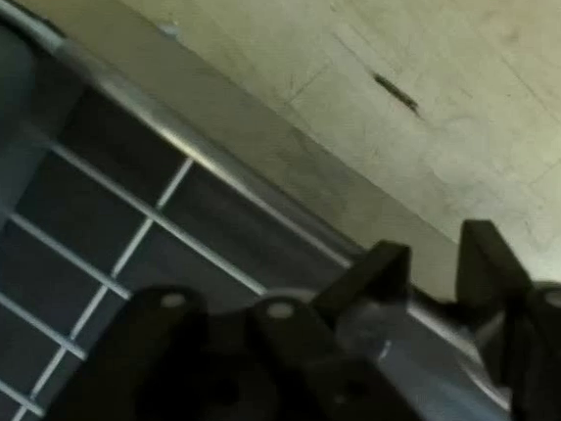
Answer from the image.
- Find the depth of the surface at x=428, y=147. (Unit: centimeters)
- Approximately 27.4 cm
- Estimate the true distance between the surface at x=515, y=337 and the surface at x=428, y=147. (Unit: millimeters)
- Approximately 150 mm
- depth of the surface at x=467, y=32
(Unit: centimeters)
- Approximately 26.1 cm
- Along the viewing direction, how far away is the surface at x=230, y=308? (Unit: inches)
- Approximately 10.1 in
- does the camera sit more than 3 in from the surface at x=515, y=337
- Yep
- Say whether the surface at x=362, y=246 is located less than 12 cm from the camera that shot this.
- Nope
